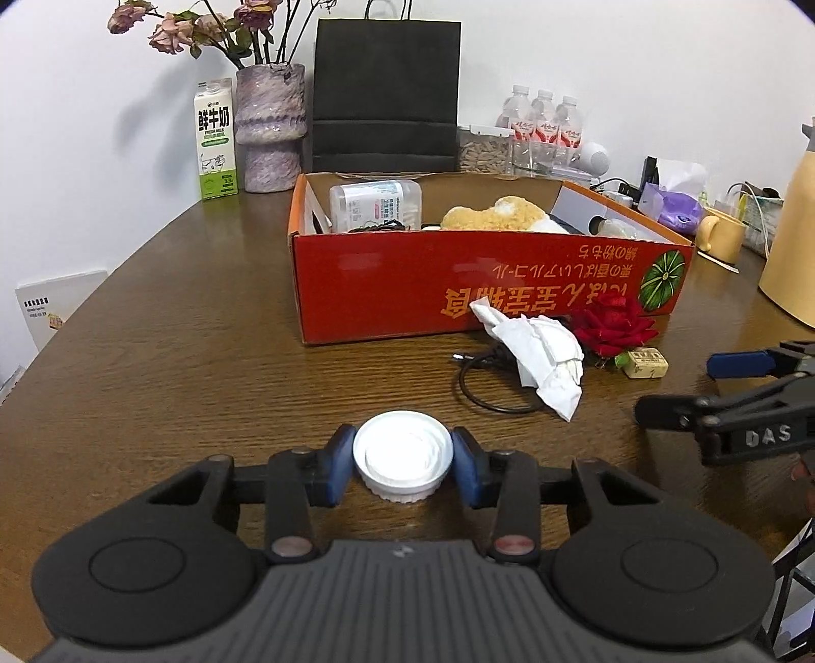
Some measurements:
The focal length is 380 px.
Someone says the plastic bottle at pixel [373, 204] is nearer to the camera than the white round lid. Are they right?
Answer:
no
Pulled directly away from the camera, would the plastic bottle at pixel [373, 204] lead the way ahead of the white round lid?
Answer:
yes
